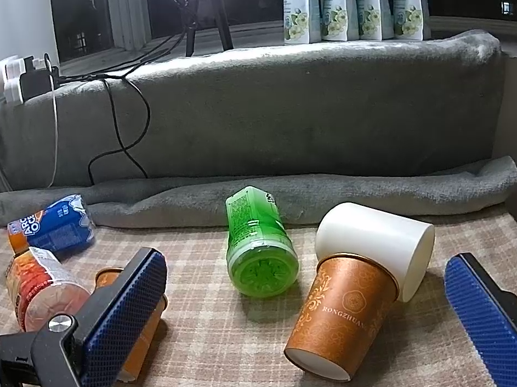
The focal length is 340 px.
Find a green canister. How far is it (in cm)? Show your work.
Position in the image: (262, 260)
Endpoints: (226, 255), (285, 231)
Apparent size = sqrt((285 - 226)^2 + (255 - 231)^2) = 64 px
Physical size: about 5.8 cm
Distance from the camera = focal length * physical size / apparent size = 340 * 5.8 / 64 = 30.8 cm
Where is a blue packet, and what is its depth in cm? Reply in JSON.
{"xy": [61, 227], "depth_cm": 34.6}
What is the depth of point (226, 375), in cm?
22.6
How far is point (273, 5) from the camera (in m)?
1.102
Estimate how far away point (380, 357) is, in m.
0.232
